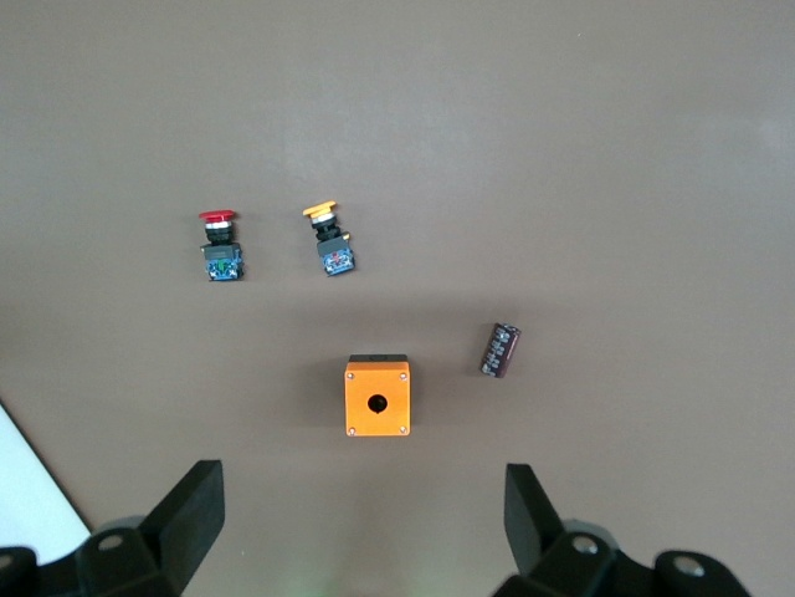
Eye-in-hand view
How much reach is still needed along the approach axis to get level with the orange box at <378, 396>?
0.376 metres
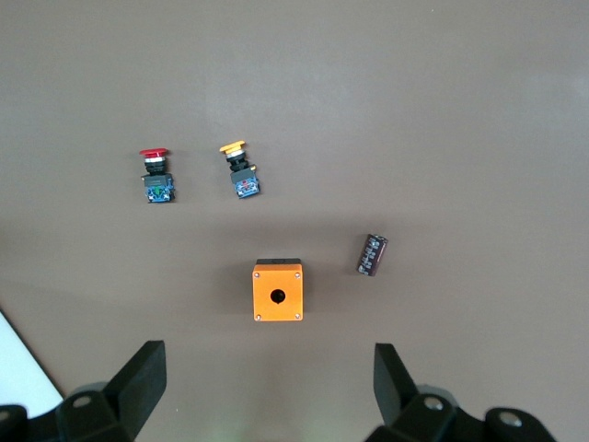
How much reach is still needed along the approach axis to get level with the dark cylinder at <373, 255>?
0.381 metres
